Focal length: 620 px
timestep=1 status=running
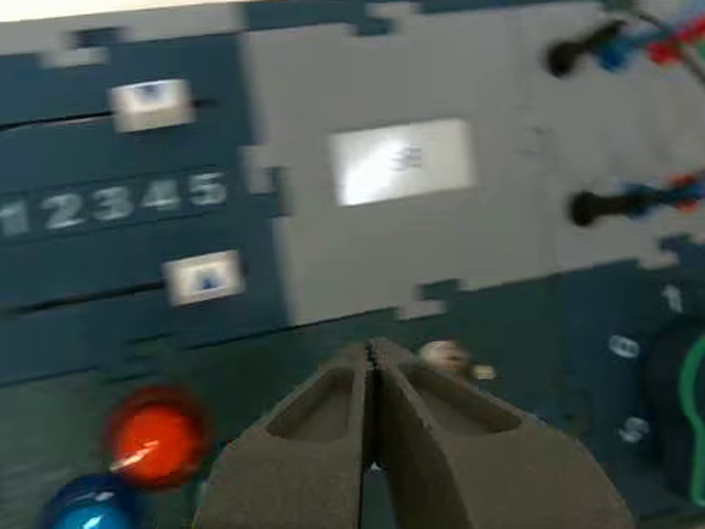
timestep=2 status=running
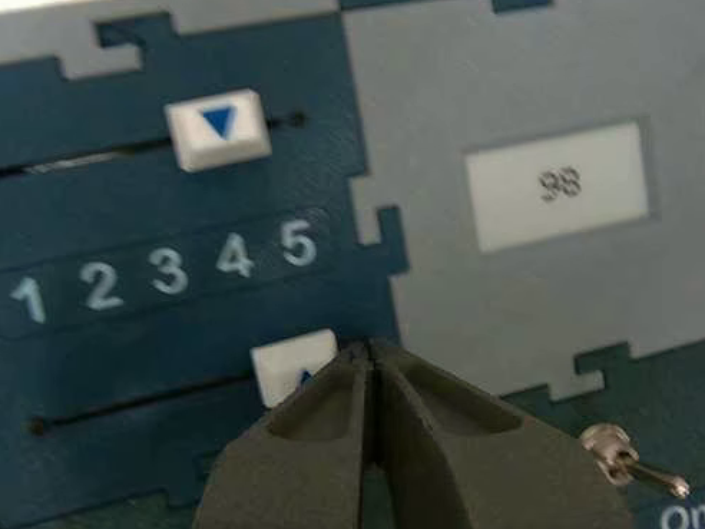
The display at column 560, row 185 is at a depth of 16 cm.
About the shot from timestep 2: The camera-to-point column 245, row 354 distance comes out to 14 cm.
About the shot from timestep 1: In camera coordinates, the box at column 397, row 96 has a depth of 21 cm.
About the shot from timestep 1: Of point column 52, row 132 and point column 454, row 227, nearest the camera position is point column 52, row 132.
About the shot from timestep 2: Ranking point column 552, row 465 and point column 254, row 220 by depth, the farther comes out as point column 254, row 220.
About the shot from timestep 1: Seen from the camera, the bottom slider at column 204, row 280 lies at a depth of 20 cm.
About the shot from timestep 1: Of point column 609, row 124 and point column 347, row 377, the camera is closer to point column 347, row 377.
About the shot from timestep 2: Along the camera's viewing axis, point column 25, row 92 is 12 cm out.
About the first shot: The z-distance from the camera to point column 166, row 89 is 18 cm.
